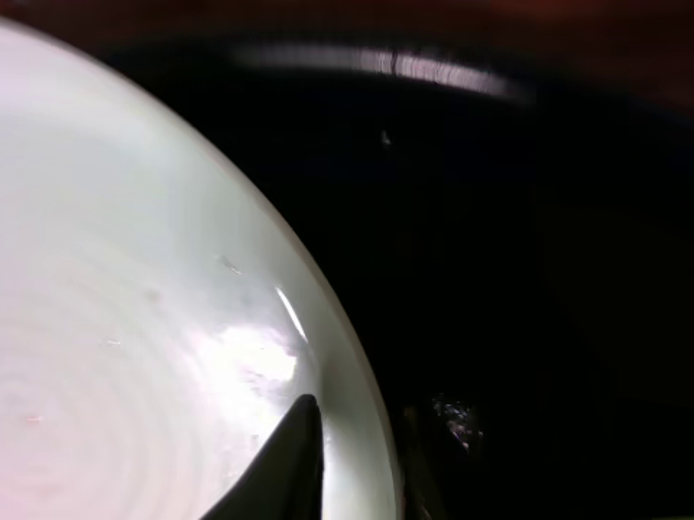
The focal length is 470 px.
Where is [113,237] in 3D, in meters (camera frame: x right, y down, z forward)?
(-0.047, -0.005, 0.095)

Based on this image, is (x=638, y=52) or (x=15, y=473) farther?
(x=15, y=473)

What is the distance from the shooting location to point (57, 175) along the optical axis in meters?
0.10

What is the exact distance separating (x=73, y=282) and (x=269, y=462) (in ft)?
0.20

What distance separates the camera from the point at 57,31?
11.7 centimetres

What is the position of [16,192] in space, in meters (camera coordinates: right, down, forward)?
(-0.069, -0.014, 0.097)

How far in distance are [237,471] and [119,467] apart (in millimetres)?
28

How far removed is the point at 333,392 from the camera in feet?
0.30

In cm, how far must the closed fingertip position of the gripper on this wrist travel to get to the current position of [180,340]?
3.8

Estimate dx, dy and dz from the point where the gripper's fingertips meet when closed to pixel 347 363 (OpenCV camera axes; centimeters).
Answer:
(0.0, -1.5, -0.4)

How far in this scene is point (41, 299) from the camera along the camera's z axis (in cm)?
9.9

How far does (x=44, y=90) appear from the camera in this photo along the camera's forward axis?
9.2 centimetres

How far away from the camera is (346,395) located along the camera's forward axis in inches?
3.59

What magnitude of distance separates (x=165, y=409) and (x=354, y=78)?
0.263 feet

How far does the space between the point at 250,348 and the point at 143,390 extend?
0.03 m

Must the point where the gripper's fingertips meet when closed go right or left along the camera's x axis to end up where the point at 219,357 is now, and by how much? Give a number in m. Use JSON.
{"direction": "left", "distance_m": 0.026}

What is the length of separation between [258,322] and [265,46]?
5.8 cm

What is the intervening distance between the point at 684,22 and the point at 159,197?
105 millimetres

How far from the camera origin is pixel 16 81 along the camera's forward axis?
0.304 feet

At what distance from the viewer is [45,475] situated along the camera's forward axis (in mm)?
109

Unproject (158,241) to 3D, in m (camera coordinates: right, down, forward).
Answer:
(-0.038, -0.004, 0.093)

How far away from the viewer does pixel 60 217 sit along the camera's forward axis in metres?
0.10
